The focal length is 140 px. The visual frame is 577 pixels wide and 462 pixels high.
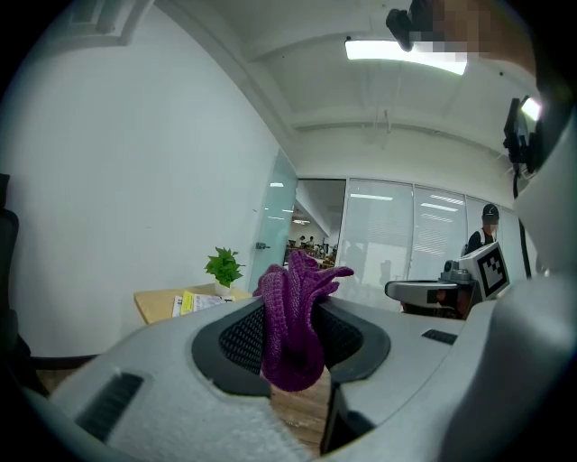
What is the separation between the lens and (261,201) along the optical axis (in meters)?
1.661

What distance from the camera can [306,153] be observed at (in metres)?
2.472

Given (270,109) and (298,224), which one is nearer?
(270,109)

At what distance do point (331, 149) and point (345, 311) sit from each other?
2815 mm

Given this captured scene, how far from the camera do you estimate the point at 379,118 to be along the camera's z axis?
5.338 feet

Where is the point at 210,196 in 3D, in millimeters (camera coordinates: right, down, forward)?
(-650, -267, 1026)

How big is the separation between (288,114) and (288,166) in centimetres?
109.8

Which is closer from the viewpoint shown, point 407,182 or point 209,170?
point 209,170

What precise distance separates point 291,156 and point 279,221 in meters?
1.451

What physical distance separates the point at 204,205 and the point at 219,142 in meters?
0.570

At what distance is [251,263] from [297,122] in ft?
8.458

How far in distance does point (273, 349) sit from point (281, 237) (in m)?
2.100

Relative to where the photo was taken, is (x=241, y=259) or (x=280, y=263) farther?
(x=280, y=263)

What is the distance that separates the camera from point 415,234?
1604 mm

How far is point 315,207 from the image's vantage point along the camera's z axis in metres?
2.950

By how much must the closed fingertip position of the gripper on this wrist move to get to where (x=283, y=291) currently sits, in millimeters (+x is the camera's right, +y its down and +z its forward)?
(-12, -7, -14)

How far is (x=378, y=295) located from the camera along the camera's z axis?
66.96 inches

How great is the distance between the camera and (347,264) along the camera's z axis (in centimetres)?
195.4

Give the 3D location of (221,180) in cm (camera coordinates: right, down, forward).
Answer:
(-59.6, -42.1, 109.7)

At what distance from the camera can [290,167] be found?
2161 mm

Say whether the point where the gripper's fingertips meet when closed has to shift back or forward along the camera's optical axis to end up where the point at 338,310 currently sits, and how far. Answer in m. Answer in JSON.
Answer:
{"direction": "back", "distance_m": 0.036}

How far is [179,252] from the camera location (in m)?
0.826

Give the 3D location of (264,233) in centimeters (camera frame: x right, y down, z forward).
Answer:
(-31.5, 6.4, 175.7)

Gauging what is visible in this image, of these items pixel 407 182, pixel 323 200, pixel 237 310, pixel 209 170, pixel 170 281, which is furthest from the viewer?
pixel 323 200

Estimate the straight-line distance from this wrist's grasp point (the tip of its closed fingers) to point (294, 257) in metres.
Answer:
0.029

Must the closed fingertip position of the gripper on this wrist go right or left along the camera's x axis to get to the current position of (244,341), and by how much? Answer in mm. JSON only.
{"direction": "left", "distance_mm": 34}

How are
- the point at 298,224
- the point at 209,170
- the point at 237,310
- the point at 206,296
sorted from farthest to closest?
1. the point at 298,224
2. the point at 209,170
3. the point at 206,296
4. the point at 237,310
